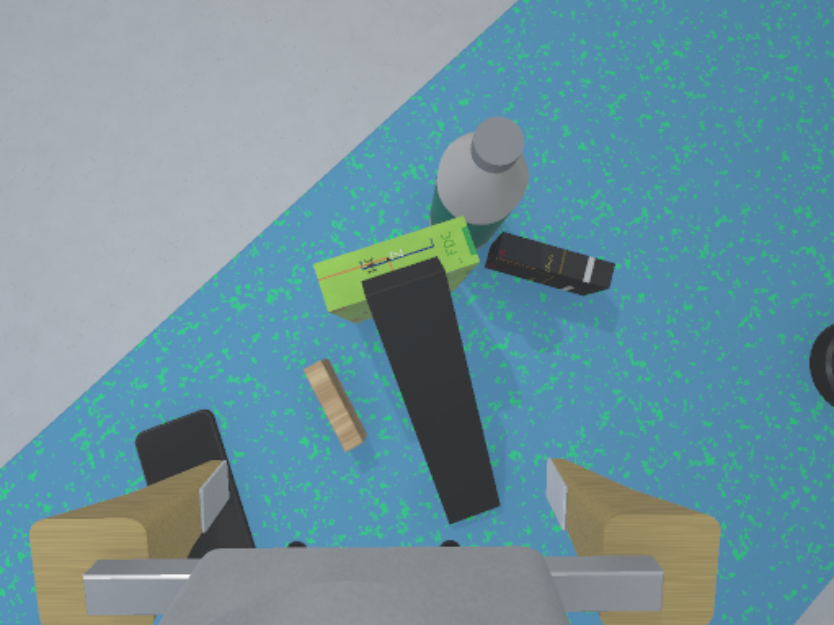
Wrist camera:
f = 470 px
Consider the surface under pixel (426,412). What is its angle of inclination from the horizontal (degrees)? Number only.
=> 41
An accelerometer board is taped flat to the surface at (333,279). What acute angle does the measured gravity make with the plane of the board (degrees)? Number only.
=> 90
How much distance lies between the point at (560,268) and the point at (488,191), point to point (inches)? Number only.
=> 4.7
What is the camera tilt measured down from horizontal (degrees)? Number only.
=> 86
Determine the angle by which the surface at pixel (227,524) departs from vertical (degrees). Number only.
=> 90
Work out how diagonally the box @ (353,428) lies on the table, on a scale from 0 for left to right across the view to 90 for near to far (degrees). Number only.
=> 61
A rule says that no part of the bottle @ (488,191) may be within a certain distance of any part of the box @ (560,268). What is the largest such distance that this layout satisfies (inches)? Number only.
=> 0.2
